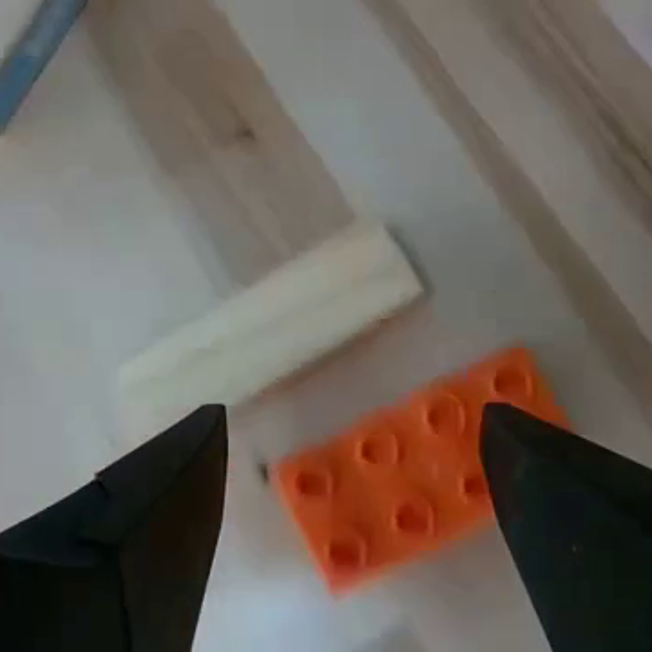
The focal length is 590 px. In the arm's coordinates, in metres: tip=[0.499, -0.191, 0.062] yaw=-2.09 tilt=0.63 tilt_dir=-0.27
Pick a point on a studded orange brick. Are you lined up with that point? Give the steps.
Studded orange brick: at (384, 489)
Spot straight below the gripper: (363, 442)
Error right in the picture ~ 0.005 m
Error up in the picture ~ -0.010 m
Picture right, in the arm's axes = (cos(yaw), sin(yaw)) = (cos(-2.09), sin(-2.09)) = (-0.496, -0.868)
Picture up, in the arm's axes = (-sin(yaw), cos(yaw)) = (0.868, -0.496)
Move = error right * picture right + error up * picture up = 0.005 * (-0.496, -0.868) + (-0.010) * (0.868, -0.496) = (-0.011, 0.001) m
Goal = tip + move = (0.499, -0.191) + (-0.011, 0.001) = (0.488, -0.190) m
Distance to move = sqrt((-0.011)**2 + 0.001**2) = 0.011 m
Lined up (within 0.02 m)? 0.011 < 0.02, so yes
